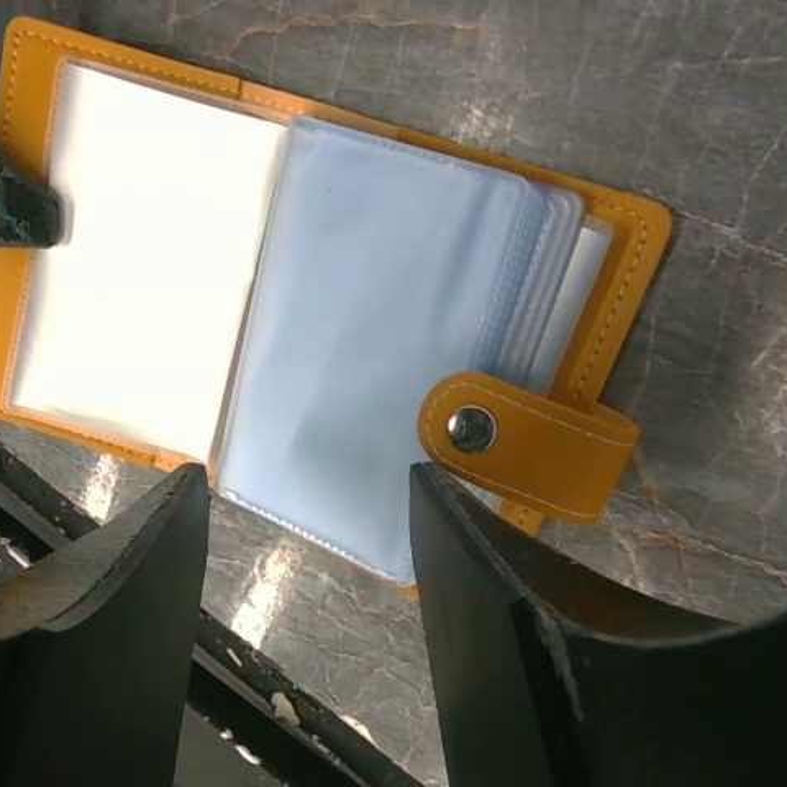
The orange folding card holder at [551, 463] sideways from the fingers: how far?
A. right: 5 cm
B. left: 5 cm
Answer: A
